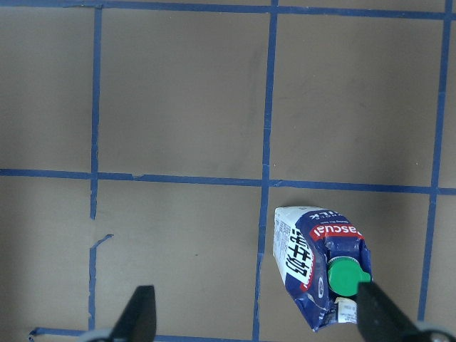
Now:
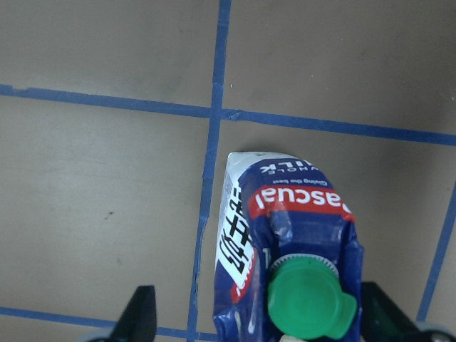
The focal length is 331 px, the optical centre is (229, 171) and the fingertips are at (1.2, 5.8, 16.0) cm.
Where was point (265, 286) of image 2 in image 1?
[326, 271]
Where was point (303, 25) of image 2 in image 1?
[317, 125]
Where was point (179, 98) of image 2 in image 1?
[241, 175]
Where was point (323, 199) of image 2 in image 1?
[347, 229]
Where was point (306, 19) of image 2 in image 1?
[319, 122]
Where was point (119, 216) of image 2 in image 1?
[202, 256]
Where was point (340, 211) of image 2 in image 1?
[356, 235]
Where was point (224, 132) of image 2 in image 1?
[272, 194]
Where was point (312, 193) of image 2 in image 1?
[341, 227]
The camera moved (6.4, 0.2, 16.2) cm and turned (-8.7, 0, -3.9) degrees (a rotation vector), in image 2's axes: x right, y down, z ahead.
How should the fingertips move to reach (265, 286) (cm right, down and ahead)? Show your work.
Same point in image 1: (326, 271)
Lens distortion: small
Corrected for the turn = (326, 271) rotated by (8.7, 0, 3.9) degrees = (318, 224)
Parallax in y = 224 - 286 = -62 px
Pixels from centre = 224 - 171 = 53 px
Depth = (focal length * move down - pixels from centre * move ahead) / parallax = (331 * 0.2 - 53 * 16.2) / (-62) = (66.2 - 858.6) / (-62) = -792.4 / (-62) = 12.8 cm
Right of the camera = (x - centre x) * depth / focal length = (265 - 229) * 12.8 / 331 = 1.4 cm
Down from the camera = (y - centre y) * depth / focal length = (286 - 171) * 12.8 / 331 = 4.4 cm
From the fingertips = (right, down, depth) - fingertips = (1.4, 4.4, 12.8) - (1.2, 5.8, 16.0) = (0.2, -1.4, -3.2) cm
Would the fingertips close on that exact spot? maybe
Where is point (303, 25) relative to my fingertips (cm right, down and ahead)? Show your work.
Same point in image 1: (317, 125)
Lens distortion: small
Corrected for the turn = (317, 125) rotated by (8.7, 0, 3.9) degrees = (325, 79)
Parallax in y = 79 - 25 = 54 px
Pixels from centre = 79 - 171 = -92 px
Depth = (focal length * move down - pixels from centre * move ahead) / parallax = (331 * 0.2 - (-92) * 16.2) / 54 = (66.2 - (-1490.4)) / 54 = 1556.6 / 54 = 28.8 cm
Right of the camera = (x - centre x) * depth / focal length = (303 - 229) * 28.8 / 331 = 6.4 cm
Down from the camera = (y - centre y) * depth / focal length = (25 - 171) * 28.8 / 331 = -12.7 cm
From the fingertips = (right, down, depth) - fingertips = (6.4, -12.7, 28.8) - (1.2, 5.8, 16.0) = (5.2, -18.5, 12.8) cm
Would the fingertips close on that exact spot? no
